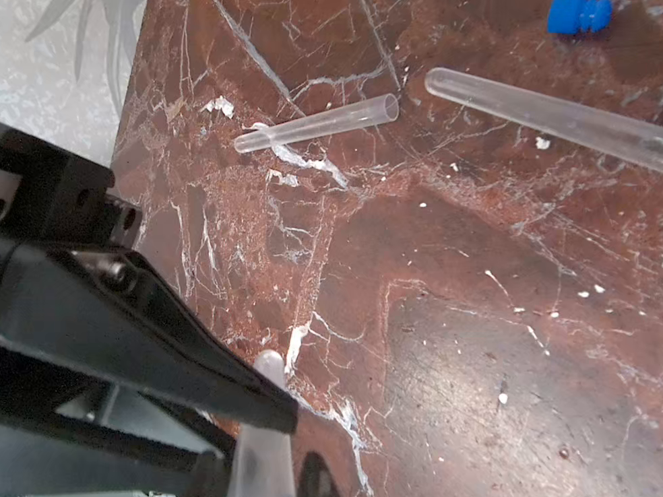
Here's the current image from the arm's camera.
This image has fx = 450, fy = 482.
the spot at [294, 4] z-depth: 33.5 cm
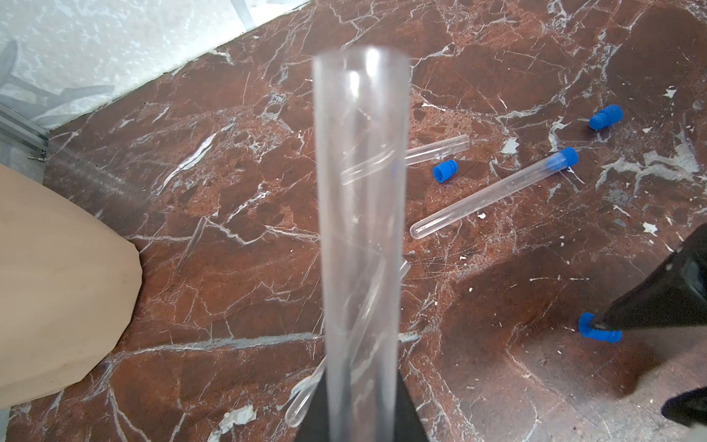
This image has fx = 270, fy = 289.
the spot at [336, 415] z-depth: 6.7 cm
